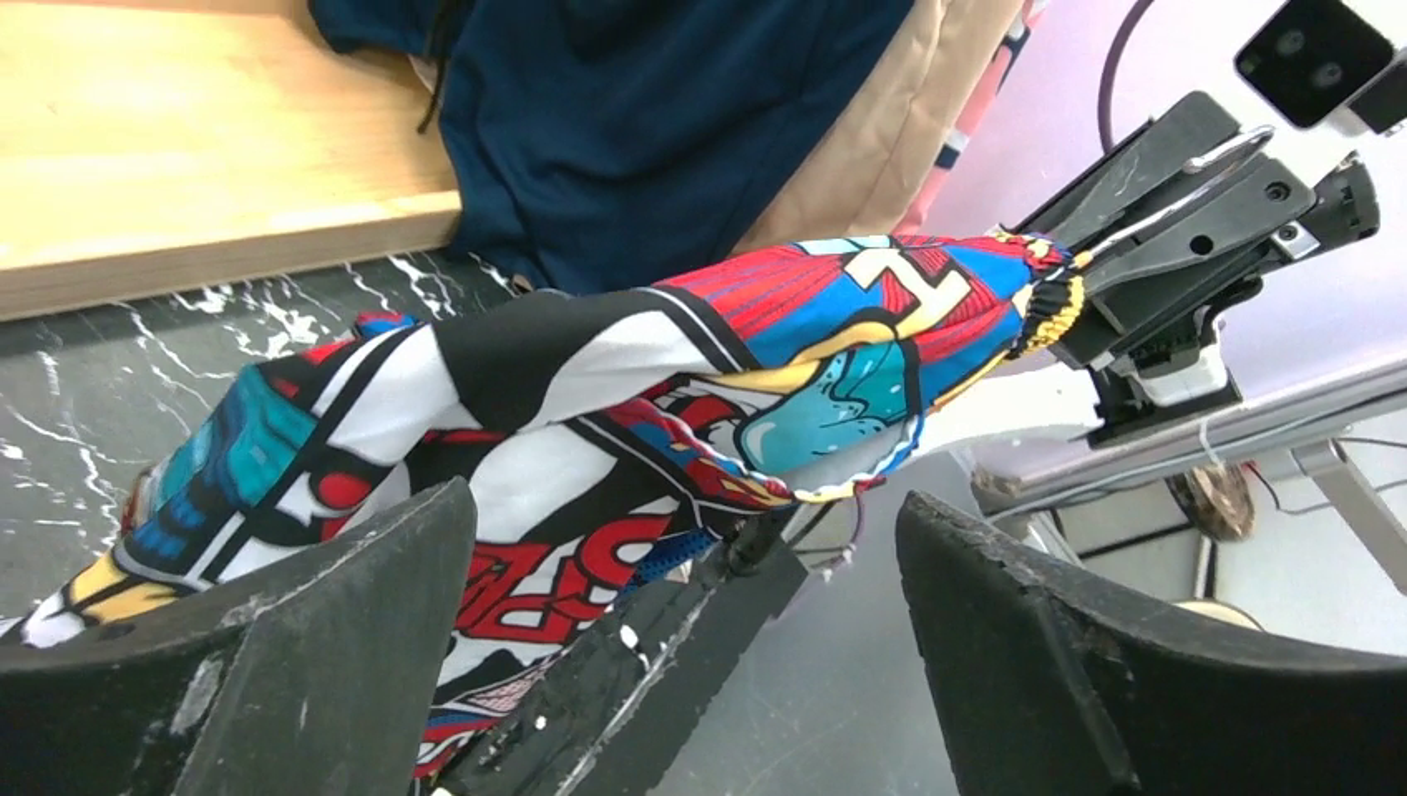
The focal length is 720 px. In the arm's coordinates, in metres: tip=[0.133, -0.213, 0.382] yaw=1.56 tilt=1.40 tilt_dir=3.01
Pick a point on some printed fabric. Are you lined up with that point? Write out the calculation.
Printed fabric: pixel (691, 402)
Going straight down, the gripper lands at: (516, 575)
Error right in the image ≈ 0.008 m
Error up in the image ≈ 0.026 m
Image right, in the arm's axes = (cos(yaw), sin(yaw)) = (cos(1.56), sin(1.56)) = (0.011, 1.000)
Image up, in the arm's axes = (-sin(yaw), cos(yaw)) = (-1.000, 0.011)
Move = error right × image right + error up × image up = 0.008 × (0.011, 1.000) + 0.026 × (-1.000, 0.011) = (-0.026, 0.008) m
Target = tip + move = (0.133, -0.213) + (-0.026, 0.008) = (0.107, -0.205) m
Length of the move = √((-0.026)² + 0.008²) = 0.027 m
Lined up (within 0.02 m)? 0.027 ≥ 0.02, so no
